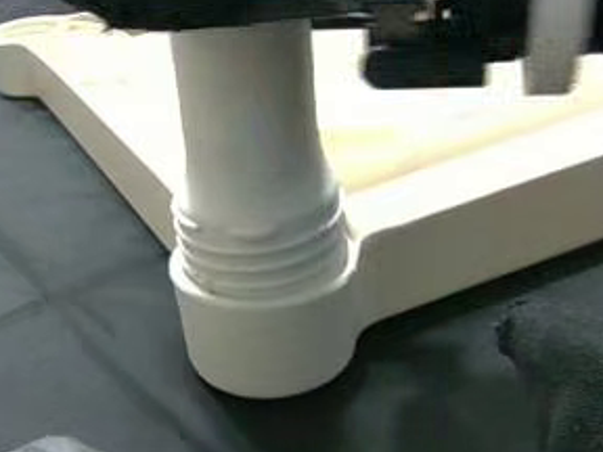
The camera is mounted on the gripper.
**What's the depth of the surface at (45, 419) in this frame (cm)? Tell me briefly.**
25.0 centimeters from the camera.

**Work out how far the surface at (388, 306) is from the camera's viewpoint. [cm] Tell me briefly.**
I'd say 27.5 centimeters.

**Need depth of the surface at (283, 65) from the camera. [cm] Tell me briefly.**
Somewhere near 20.5 centimeters.

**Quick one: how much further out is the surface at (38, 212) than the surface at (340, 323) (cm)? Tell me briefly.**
About 12.2 centimeters further away.

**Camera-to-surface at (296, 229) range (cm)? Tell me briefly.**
Depth: 22.6 centimeters.

